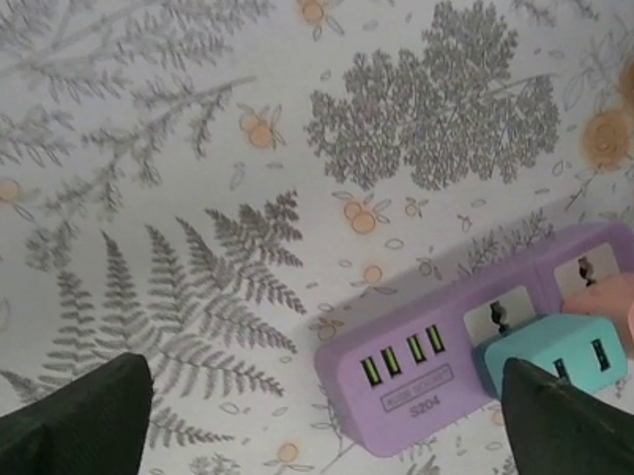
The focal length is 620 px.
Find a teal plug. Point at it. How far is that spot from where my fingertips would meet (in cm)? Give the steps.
Where the fingertips would meet: at (324, 368), depth ≈ 14.9 cm
Teal plug: at (579, 347), depth ≈ 22.8 cm
Ahead = object depth - fingertip depth = 22.8 - 14.9 = 7.9 cm
Right of the fingertips ≈ 9.5 cm
Down from the fingertips ≈ 0.3 cm
Straight-line distance = sqrt(ahead^2 + right^2 + down^2) = sqrt(7.9^2 + 9.5^2 + 0.3^2) = 12.4 cm
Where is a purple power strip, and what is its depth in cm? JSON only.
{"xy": [399, 379], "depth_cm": 25.8}
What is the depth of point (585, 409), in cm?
10.3
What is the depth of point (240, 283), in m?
0.269
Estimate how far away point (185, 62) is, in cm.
26.1
